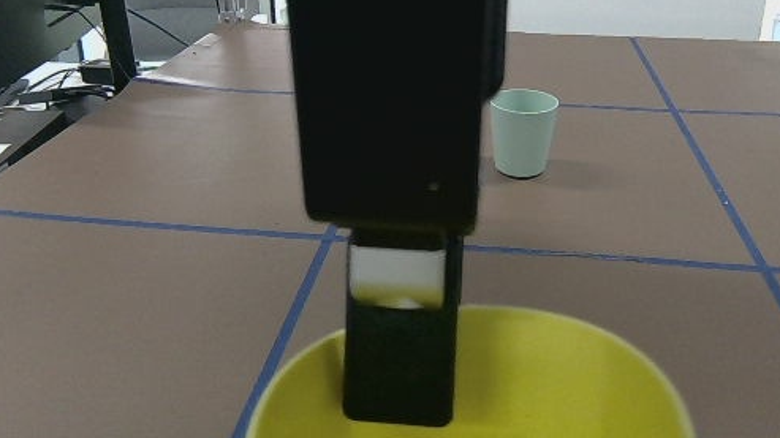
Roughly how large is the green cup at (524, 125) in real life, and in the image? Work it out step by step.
Actual size: about 10.6 cm
Opposite edges: (524, 89), (524, 177)
Size in pixels = 177 - 89 = 88 px
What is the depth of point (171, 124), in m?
0.966
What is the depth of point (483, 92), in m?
0.106
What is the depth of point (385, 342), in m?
0.160
